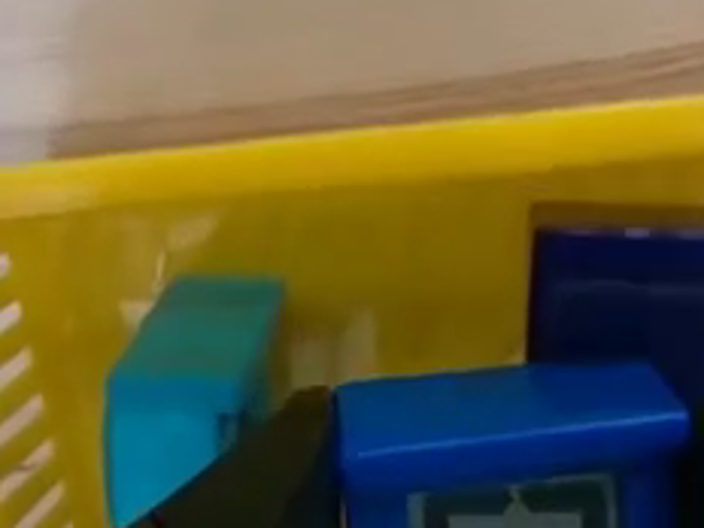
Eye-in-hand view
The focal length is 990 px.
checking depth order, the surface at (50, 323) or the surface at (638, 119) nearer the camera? The surface at (638, 119).
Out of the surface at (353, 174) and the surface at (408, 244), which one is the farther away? The surface at (408, 244) sits farther back.
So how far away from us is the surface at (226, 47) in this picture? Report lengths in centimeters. 13 cm from the camera.
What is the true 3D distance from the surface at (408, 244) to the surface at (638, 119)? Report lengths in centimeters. It comes to 6 cm.
